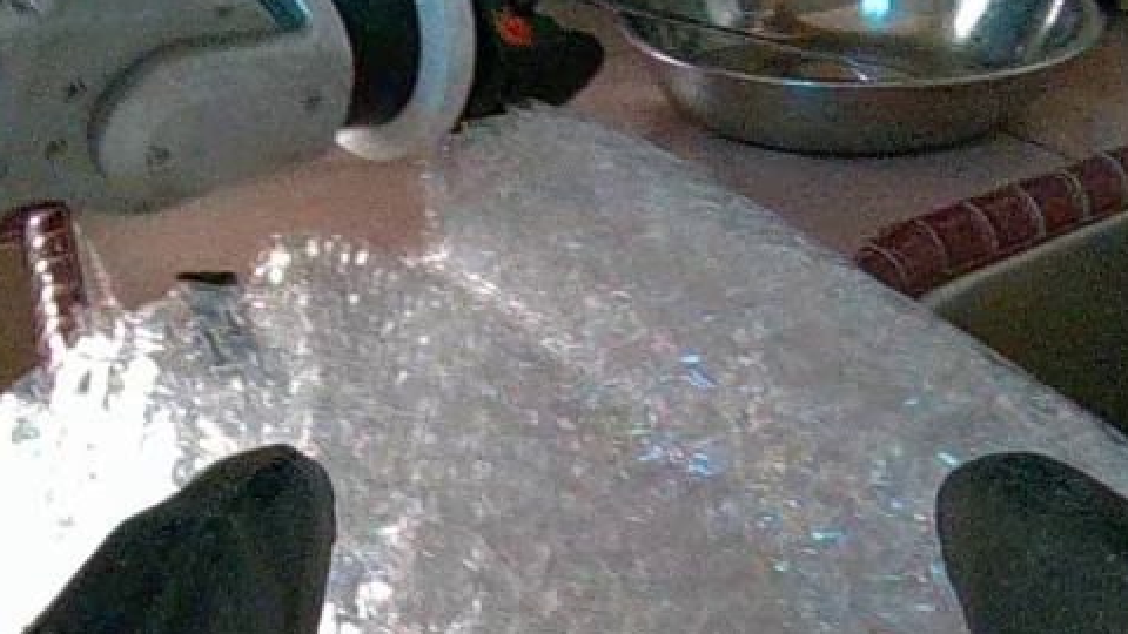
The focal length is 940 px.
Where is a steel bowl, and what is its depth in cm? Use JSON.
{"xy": [957, 38], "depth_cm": 35.7}
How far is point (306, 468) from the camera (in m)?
0.096
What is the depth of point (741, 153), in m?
0.323
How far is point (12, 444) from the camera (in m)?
0.185
